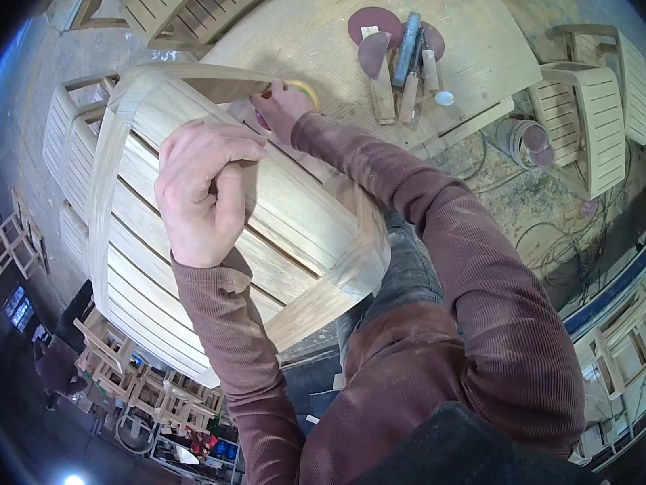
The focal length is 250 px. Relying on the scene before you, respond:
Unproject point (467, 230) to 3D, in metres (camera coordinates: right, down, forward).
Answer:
(0.124, -0.011, 0.189)

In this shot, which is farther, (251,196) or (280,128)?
(280,128)

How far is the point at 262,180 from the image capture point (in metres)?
0.175

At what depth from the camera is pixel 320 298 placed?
222 millimetres

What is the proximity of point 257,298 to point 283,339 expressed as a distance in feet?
0.230

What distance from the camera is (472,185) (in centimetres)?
102.0

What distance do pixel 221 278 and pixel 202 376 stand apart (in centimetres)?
35.0

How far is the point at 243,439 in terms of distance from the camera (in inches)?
8.52

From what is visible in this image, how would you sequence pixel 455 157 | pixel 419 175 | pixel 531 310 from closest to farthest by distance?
pixel 531 310, pixel 419 175, pixel 455 157

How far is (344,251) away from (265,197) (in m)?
0.075

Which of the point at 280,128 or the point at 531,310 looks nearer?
the point at 531,310

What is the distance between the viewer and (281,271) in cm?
20.9

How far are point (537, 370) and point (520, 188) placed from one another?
1315mm

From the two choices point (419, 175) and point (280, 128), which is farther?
point (280, 128)

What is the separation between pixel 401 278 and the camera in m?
0.506

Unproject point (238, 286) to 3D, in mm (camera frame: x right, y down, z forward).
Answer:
(-69, 35, 193)

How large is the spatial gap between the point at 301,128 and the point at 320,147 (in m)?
0.042

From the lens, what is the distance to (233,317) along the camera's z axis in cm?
20.5

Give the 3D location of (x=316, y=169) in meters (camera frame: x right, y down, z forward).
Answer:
(-0.013, -0.147, 0.493)

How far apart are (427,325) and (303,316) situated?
23.8 centimetres

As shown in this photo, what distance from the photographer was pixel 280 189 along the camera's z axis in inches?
7.07

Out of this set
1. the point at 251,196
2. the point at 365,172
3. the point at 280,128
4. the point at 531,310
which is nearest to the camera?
the point at 531,310

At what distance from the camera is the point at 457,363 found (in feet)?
0.538
